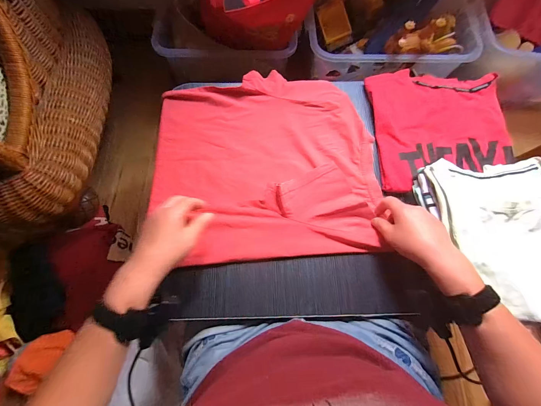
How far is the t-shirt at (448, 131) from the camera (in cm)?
54.8
